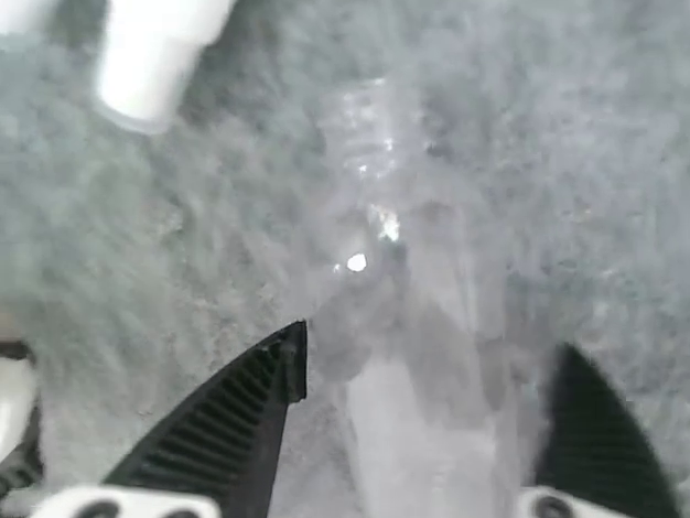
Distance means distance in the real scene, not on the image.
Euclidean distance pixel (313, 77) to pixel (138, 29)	3.7 cm
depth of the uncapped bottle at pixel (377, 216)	12.6 cm
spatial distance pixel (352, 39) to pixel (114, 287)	10.2 cm
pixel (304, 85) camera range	11.5 cm
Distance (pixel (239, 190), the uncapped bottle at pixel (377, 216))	3.7 cm
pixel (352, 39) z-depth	10.9 cm
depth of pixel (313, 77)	11.4 cm
